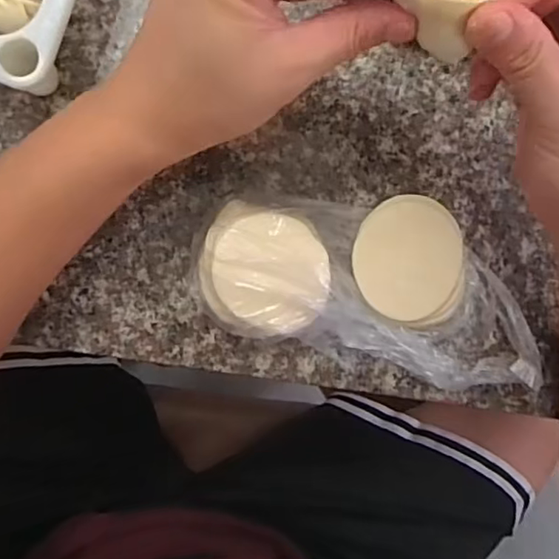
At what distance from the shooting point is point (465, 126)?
358mm

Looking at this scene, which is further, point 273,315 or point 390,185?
point 390,185

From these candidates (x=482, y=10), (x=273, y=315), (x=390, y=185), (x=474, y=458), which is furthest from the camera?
(x=474, y=458)

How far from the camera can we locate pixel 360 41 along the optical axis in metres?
0.242

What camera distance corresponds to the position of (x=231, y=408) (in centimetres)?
67.9

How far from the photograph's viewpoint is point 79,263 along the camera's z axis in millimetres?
334

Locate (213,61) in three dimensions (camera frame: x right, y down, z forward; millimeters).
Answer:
(-27, -88, 229)

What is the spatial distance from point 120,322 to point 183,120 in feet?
0.465

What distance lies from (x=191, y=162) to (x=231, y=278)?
3.06 inches

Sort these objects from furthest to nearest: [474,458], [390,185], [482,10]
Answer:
[474,458] → [390,185] → [482,10]

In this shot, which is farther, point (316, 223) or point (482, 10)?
point (316, 223)

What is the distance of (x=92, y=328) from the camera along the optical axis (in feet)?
1.104

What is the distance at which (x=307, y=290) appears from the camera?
12.64 inches

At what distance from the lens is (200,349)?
13.61 inches

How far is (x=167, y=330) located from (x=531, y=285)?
0.756ft

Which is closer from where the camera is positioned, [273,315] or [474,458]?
[273,315]

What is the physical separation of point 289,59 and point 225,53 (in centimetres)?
2.7

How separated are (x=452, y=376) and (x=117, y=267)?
0.682 feet

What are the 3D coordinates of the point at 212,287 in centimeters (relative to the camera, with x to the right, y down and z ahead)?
(-3.7, 0.4, 31.5)

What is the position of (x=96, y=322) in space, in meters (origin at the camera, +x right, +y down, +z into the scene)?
(-0.108, 0.025, 0.337)

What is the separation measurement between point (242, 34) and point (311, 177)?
0.132 meters

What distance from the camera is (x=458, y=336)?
1.198 feet

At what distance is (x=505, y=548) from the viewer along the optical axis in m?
0.617
